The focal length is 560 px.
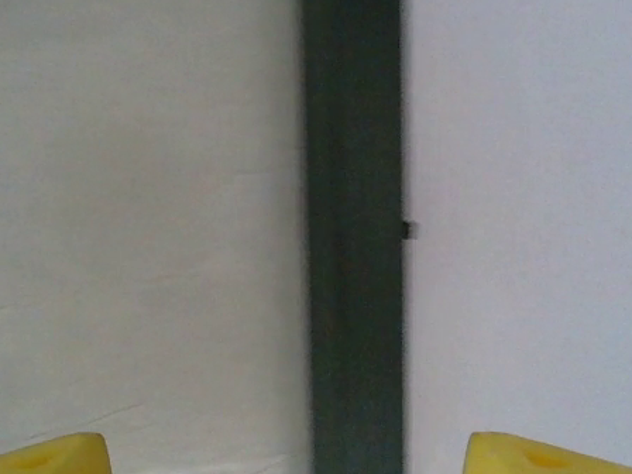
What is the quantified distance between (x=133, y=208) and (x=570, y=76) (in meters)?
0.14

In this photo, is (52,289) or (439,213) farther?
(439,213)

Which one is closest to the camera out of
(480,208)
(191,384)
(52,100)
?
(52,100)

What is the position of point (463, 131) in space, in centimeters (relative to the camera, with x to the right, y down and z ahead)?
(4.2, -3.0, 16.4)

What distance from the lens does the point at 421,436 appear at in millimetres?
171

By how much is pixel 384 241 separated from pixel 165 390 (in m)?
0.07

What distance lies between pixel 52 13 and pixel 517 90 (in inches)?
5.02

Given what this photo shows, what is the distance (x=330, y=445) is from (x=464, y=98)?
104 millimetres

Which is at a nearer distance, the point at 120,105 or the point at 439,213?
the point at 120,105

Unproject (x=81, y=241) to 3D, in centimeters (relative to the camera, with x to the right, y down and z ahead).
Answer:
(-5.7, 0.1, 13.0)

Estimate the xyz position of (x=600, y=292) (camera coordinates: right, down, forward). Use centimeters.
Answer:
(9.4, 1.9, 18.8)

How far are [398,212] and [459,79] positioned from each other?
0.05 m

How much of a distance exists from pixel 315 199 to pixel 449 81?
0.179ft

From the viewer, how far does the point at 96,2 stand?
4.97 inches

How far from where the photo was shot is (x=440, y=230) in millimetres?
165

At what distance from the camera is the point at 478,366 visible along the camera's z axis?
175 mm

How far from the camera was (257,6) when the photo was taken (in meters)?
0.14

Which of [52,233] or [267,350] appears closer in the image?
[52,233]

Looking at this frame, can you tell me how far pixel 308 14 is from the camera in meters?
0.14

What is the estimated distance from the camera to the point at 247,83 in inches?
5.56

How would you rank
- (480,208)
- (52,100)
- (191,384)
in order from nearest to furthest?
(52,100), (191,384), (480,208)

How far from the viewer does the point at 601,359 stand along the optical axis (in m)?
0.19

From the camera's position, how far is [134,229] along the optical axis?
135mm
